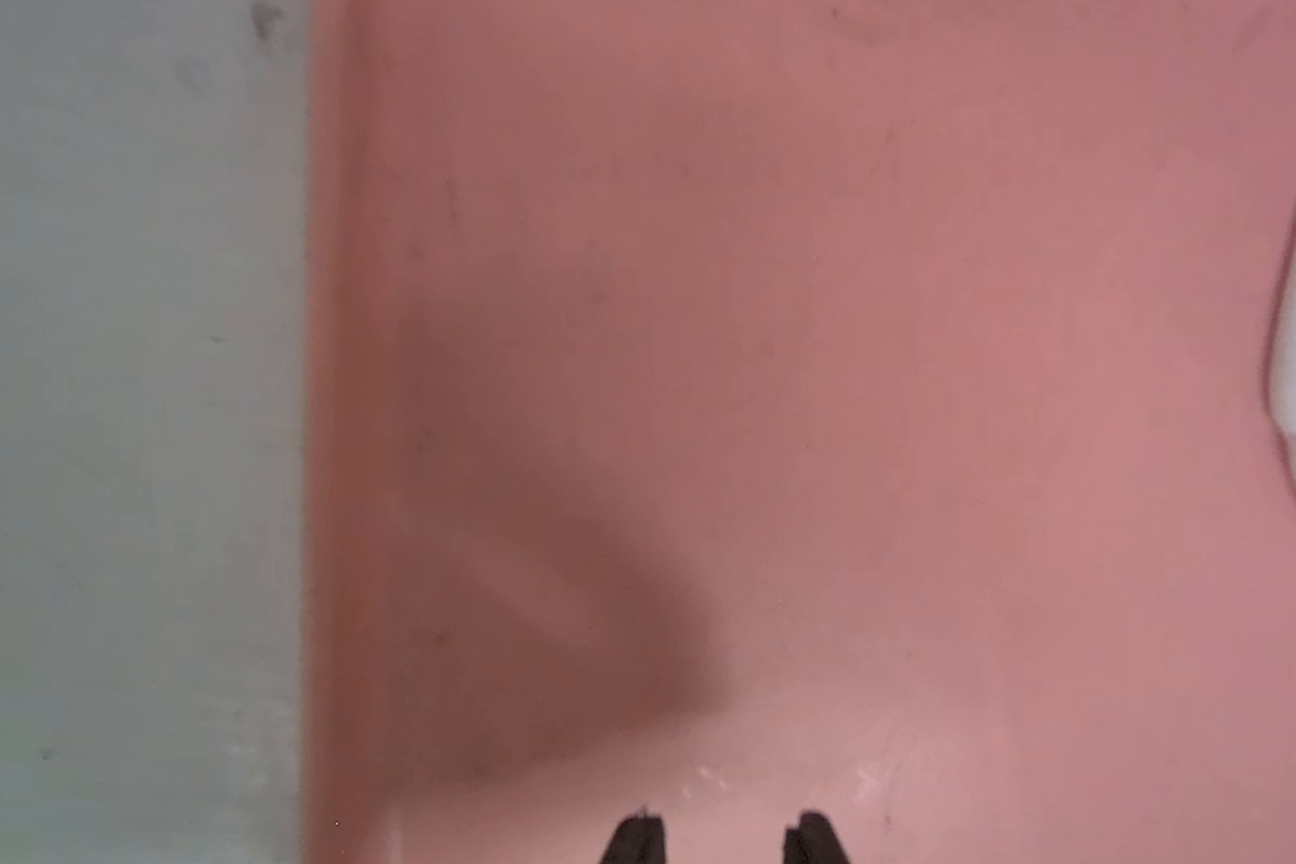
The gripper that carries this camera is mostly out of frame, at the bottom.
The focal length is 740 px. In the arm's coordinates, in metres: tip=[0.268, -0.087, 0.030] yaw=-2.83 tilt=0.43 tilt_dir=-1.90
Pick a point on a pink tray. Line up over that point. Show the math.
Pink tray: at (825, 93)
Going straight down, the gripper lands at: (693, 744)
Error right in the picture ≈ 0.021 m
Error up in the picture ≈ 0.094 m
Picture right, in the arm's axes = (cos(yaw), sin(yaw)) = (cos(-2.83), sin(-2.83)) = (-0.952, -0.307)
Picture up, in the arm's axes = (-sin(yaw), cos(yaw)) = (0.307, -0.952)
Move = error right × picture right + error up × picture up = 0.021 × (-0.952, -0.307) + 0.094 × (0.307, -0.952) = (0.009, -0.096) m
New position = tip + move = (0.268, -0.087) + (0.009, -0.096) = (0.277, -0.183) m
Distance to move = √(0.009² + (-0.096)²) = 0.096 m
Lined up before moving (within 0.02 m)? 0.096 ≥ 0.02, so no
